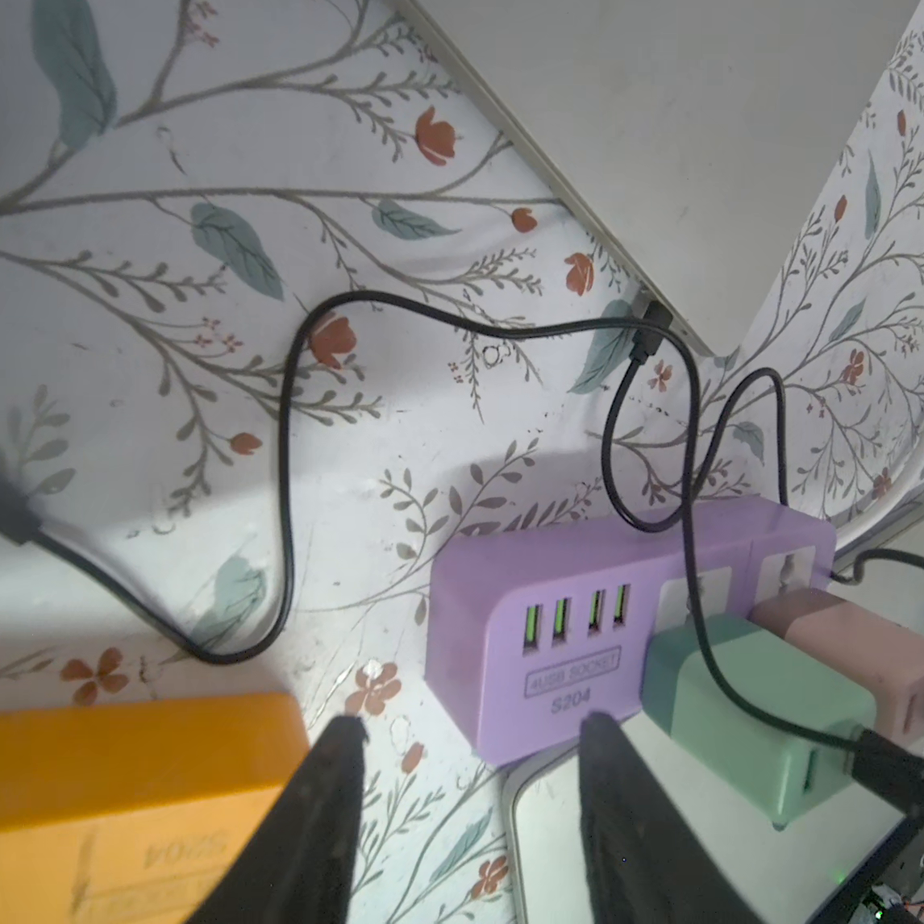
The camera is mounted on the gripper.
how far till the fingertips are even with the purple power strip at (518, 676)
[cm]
Looking down the gripper's axis, the fingertips are behind the purple power strip at (518, 676) by 3.7 cm.
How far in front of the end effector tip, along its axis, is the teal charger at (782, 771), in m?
Ignoring sideways offset, the teal charger at (782, 771) is ahead of the fingertips along the approach axis by 0.024 m.
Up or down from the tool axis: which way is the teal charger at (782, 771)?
In the gripper's own frame, the vertical direction toward the teal charger at (782, 771) is down.
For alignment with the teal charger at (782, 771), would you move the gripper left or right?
Relative to my fingers, the teal charger at (782, 771) is on my right.
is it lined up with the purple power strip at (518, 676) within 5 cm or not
Yep
